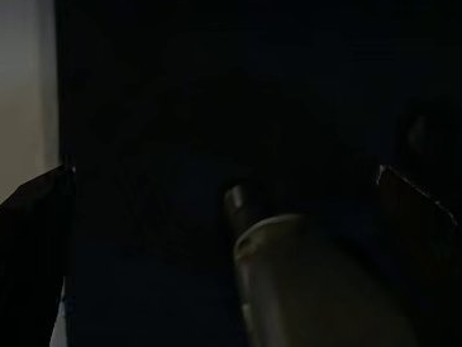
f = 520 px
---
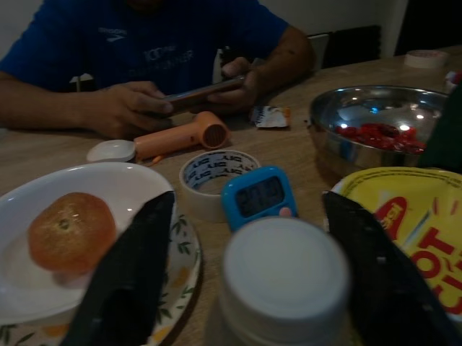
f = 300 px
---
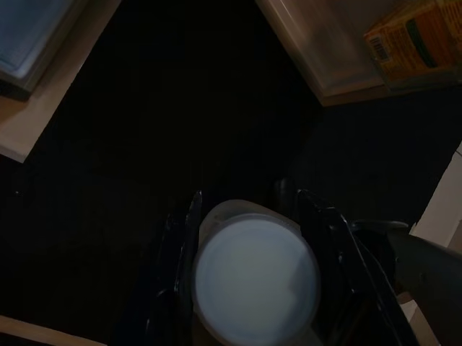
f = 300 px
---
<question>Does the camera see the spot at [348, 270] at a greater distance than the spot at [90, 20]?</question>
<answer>no</answer>
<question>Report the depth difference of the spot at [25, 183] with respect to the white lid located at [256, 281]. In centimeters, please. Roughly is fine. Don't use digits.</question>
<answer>forty-six centimetres</answer>
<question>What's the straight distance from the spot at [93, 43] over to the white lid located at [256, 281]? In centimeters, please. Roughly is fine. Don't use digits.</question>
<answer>sixty-three centimetres</answer>
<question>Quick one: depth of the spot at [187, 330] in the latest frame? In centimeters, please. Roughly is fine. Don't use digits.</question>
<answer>seven centimetres</answer>
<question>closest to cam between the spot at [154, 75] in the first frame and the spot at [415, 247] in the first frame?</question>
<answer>the spot at [415, 247] in the first frame</answer>
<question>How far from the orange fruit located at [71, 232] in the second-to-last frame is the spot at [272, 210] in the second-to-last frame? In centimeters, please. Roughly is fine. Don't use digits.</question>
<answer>sixteen centimetres</answer>
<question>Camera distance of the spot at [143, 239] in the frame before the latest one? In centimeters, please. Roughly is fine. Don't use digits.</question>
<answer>eight centimetres</answer>
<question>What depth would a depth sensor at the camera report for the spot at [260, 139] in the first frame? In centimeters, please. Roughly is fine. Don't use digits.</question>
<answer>sixty centimetres</answer>
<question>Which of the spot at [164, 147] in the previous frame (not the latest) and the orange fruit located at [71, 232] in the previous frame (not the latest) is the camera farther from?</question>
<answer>the spot at [164, 147] in the previous frame (not the latest)</answer>
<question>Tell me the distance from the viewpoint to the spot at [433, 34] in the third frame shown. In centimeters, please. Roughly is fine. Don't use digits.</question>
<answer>thirty centimetres</answer>
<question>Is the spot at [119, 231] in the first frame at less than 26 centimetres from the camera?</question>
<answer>no</answer>
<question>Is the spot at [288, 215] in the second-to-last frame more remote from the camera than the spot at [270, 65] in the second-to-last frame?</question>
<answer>no</answer>
